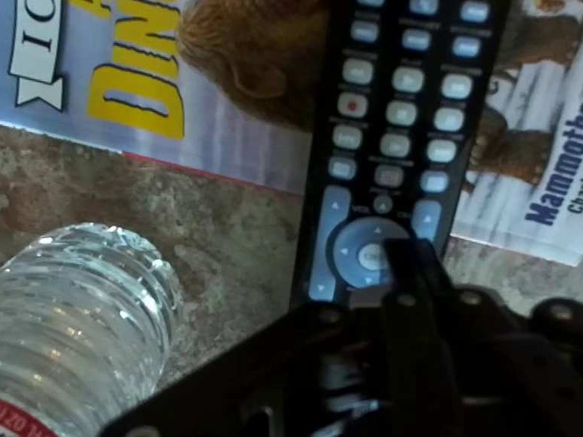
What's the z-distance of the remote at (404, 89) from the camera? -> ~16.2 centimetres
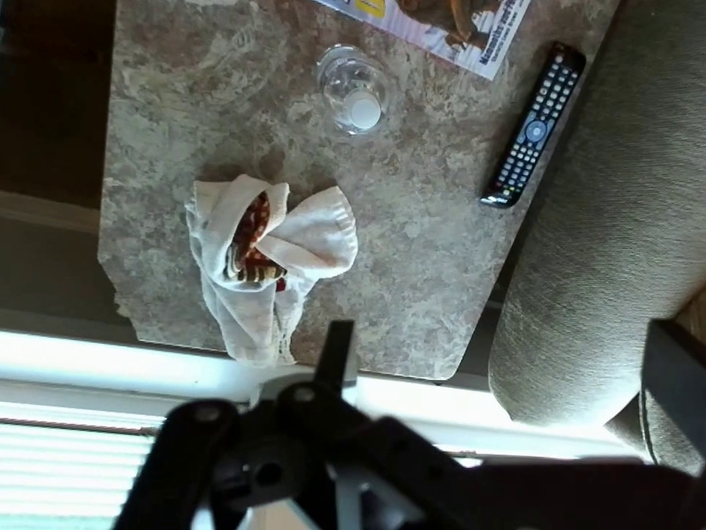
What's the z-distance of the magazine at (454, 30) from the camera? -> ~61.4 centimetres
